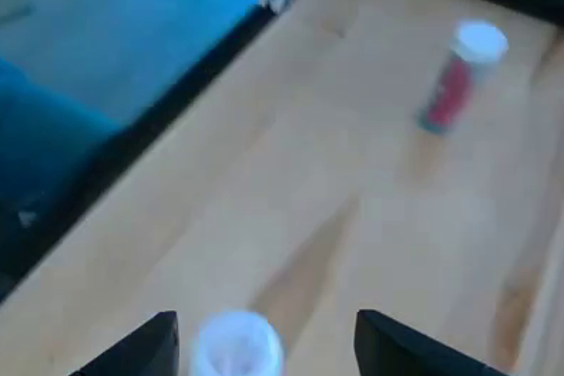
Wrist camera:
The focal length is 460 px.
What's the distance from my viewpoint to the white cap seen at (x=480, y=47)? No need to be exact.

About 0.25 metres

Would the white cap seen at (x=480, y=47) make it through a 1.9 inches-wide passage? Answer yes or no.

Yes

